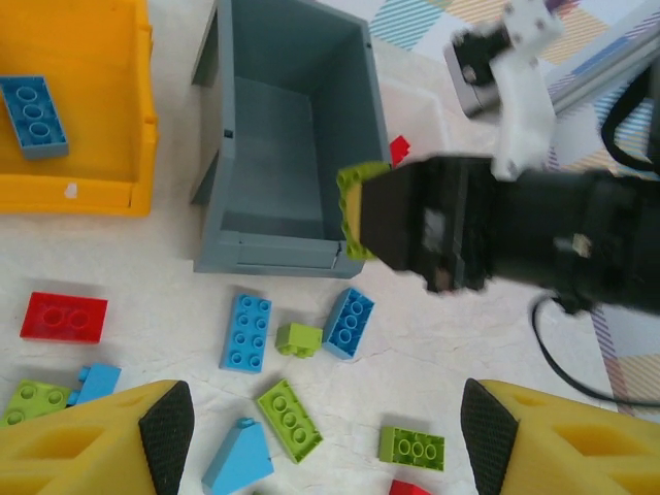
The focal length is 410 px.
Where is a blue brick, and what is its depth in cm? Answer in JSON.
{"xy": [352, 311], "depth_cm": 39.8}
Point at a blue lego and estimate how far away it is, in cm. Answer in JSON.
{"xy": [28, 100], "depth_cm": 31.2}
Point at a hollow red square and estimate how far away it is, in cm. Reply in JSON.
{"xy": [56, 319], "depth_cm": 28.1}
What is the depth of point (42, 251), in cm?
30.8
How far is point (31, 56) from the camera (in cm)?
34.0
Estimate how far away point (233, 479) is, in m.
0.292
